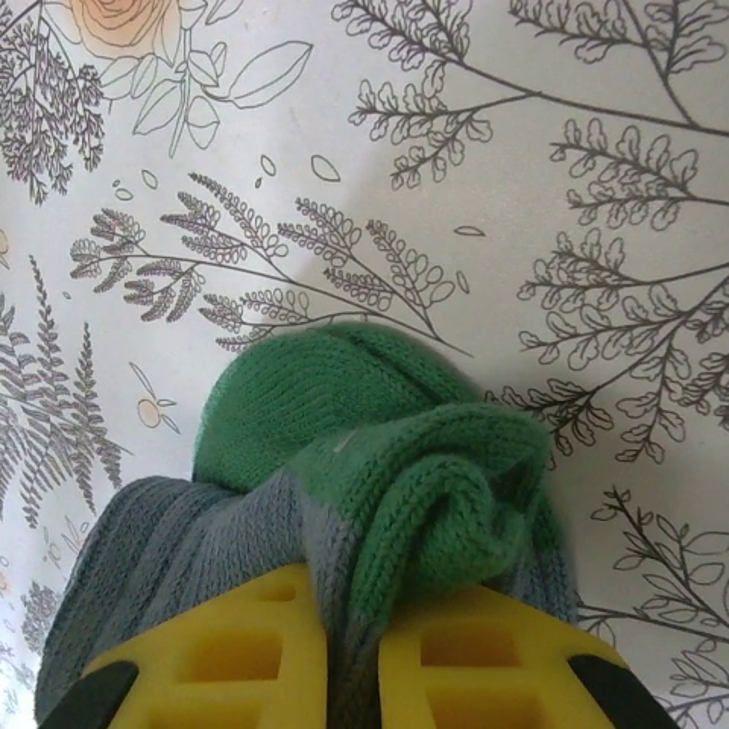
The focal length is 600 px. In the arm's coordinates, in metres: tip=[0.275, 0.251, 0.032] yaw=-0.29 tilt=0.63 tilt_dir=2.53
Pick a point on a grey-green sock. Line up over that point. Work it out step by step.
Grey-green sock: at (371, 457)
Going straight down, the gripper lands at: (421, 525)
Gap right in the picture ≈ 0.008 m (measured in the arm's xy plane; from this camera angle, the point appears left of the landing spot)
Gap up in the picture ≈ 0.028 m
Picture right, in the arm's axes = (cos(yaw), sin(yaw)) = (cos(-0.29), sin(-0.29)) = (0.958, -0.286)
Picture up, in the arm's axes = (-sin(yaw), cos(yaw)) = (0.286, 0.958)
Move = gap right × picture right + gap up × picture up = 0.008 × (0.958, -0.286) + 0.028 × (0.286, 0.958) = (0.016, 0.025) m
Goal = tip + move = (0.275, 0.251) + (0.016, 0.025) = (0.291, 0.276) m
Length of the move = √(0.016² + 0.025²) = 0.030 m
Lined up already (within 0.02 m)? 0.030 ≥ 0.02, so no
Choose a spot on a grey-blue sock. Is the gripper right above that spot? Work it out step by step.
Grey-blue sock: at (236, 532)
Going straight down, the gripper lands at: (421, 525)
Gap right in the picture ≈ -0.020 m
Gap up in the picture ≈ 0.007 m
Picture right, in the arm's axes = (cos(yaw), sin(yaw)) = (cos(-0.29), sin(-0.29)) = (0.958, -0.286)
Picture up, in the arm's axes = (-sin(yaw), cos(yaw)) = (0.286, 0.958)
Move = gap right × picture right + gap up × picture up = -0.020 × (0.958, -0.286) + 0.007 × (0.286, 0.958) = (-0.017, 0.012) m
Goal = tip + move = (0.275, 0.251) + (-0.017, 0.012) = (0.258, 0.263) m
Length of the move = √((-0.017)² + 0.012²) = 0.021 m
Lined up (within 0.02 m)? 0.021 ≥ 0.02, so no
